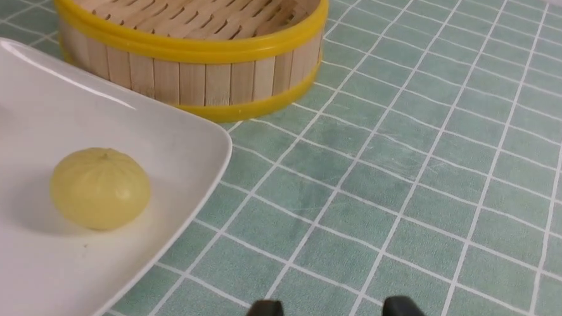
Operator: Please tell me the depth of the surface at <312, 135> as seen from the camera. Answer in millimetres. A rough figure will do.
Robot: about 453 mm
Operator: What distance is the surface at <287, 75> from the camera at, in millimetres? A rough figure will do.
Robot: about 461 mm
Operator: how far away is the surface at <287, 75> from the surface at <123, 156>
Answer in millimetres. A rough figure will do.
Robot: about 164 mm
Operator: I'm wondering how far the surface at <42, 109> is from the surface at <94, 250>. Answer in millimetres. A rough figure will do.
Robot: about 144 mm
